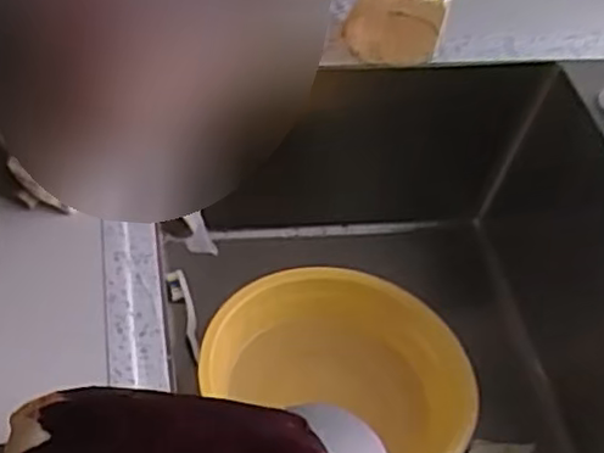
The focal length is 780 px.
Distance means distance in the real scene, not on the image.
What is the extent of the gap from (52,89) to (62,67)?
0.029 meters

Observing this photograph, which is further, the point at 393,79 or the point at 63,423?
the point at 393,79

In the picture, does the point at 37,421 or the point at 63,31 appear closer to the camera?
the point at 37,421

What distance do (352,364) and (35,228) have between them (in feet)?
0.945

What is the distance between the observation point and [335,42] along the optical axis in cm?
69.5

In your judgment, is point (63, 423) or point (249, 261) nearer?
point (63, 423)

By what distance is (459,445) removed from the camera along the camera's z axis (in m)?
0.597

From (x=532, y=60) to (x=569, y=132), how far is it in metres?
0.175

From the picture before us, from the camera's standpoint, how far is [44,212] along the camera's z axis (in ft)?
1.731

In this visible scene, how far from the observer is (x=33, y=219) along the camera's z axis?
52.8 centimetres

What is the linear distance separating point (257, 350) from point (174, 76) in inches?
9.89

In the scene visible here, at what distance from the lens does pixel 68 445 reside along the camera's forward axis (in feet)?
1.095

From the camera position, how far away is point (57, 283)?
0.543 meters

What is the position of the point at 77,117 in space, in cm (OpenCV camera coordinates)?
(-21.5, -10.4, 73.8)

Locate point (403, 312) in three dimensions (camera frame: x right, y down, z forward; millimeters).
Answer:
(84, 74, 674)

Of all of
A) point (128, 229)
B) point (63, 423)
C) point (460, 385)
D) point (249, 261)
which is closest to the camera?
point (63, 423)

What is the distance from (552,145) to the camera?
887 millimetres

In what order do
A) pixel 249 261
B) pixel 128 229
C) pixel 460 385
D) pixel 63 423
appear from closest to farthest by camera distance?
pixel 63 423, pixel 128 229, pixel 460 385, pixel 249 261

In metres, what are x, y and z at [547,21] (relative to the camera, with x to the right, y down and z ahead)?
(0.235, -0.197, 0.849)

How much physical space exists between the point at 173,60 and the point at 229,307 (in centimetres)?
21.8

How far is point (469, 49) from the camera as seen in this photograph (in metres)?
0.710

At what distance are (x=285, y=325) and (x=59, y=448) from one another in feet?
1.192

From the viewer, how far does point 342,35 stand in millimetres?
704
